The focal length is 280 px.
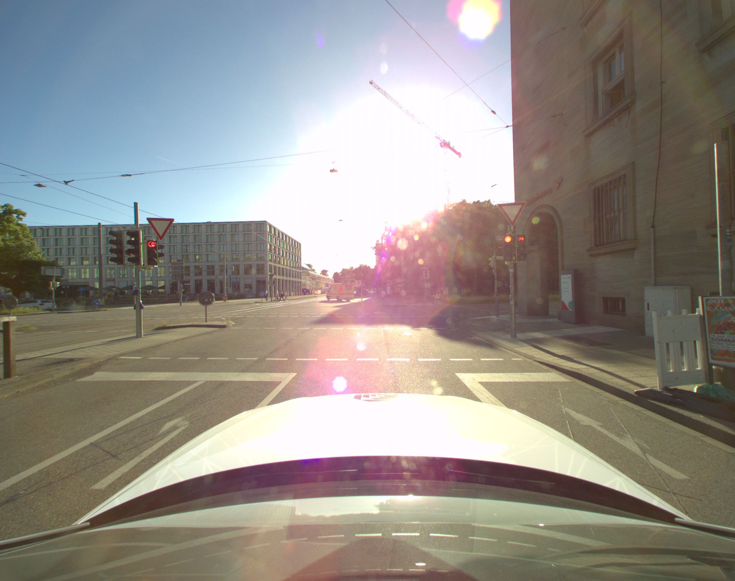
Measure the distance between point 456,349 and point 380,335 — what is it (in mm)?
3039

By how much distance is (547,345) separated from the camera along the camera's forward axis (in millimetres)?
7092

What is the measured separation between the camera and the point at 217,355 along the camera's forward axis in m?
6.73

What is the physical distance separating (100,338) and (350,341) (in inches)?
348

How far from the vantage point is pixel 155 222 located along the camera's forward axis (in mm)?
9149

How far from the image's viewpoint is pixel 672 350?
3668mm

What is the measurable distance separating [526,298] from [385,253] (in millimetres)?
36350

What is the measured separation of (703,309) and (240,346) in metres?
9.21

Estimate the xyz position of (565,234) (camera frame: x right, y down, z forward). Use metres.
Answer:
(7.52, -2.09, 10.75)

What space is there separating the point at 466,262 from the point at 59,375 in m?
52.2

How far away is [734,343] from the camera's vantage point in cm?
343

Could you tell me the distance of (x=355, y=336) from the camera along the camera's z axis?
9.35 m

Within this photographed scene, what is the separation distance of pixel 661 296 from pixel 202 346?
39.9ft

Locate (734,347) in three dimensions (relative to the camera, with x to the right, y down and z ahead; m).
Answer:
(4.50, 0.73, 3.42)

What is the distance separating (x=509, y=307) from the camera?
66.1ft

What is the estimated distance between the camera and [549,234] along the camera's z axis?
13.7 m

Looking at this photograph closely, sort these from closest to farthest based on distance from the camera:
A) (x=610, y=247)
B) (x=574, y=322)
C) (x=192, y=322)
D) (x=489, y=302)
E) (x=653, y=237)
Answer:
(x=653, y=237) < (x=610, y=247) < (x=574, y=322) < (x=192, y=322) < (x=489, y=302)

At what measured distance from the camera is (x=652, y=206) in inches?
290

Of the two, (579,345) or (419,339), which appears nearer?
(579,345)

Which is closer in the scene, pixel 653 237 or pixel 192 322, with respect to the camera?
pixel 653 237

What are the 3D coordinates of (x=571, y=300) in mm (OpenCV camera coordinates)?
(7207, 412, 9971)

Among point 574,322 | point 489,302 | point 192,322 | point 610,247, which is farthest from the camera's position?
point 489,302
